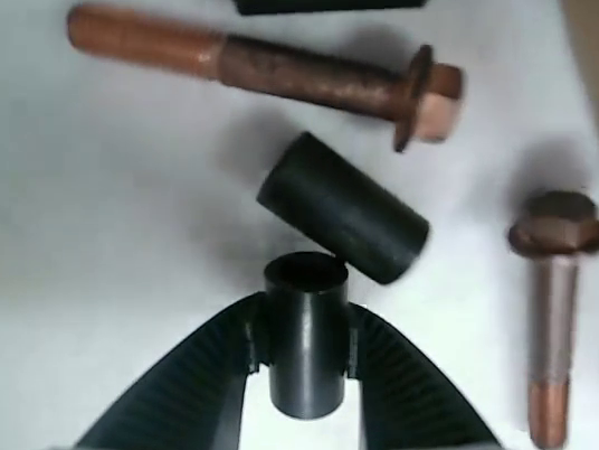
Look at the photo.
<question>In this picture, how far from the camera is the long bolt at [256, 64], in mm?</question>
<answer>98 mm</answer>
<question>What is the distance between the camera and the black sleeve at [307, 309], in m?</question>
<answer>0.11 m</answer>
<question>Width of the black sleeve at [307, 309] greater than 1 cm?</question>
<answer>yes</answer>
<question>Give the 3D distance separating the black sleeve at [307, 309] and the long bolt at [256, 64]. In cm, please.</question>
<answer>5 cm</answer>
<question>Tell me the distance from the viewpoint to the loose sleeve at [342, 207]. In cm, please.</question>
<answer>10 cm</answer>
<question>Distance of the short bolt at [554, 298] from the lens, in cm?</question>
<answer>11 cm</answer>
